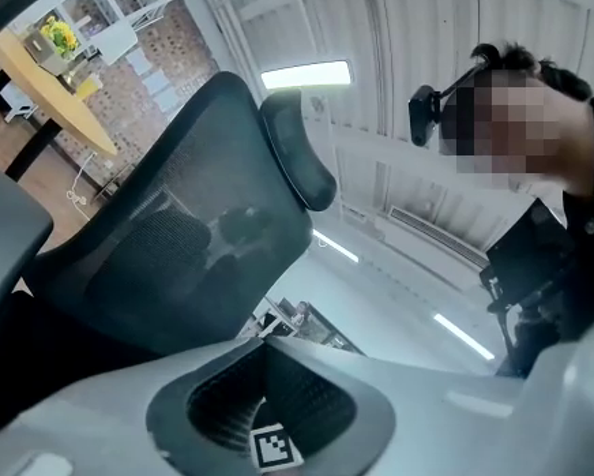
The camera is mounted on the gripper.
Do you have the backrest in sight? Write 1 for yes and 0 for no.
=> 1
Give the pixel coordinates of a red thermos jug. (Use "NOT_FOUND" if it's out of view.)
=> NOT_FOUND
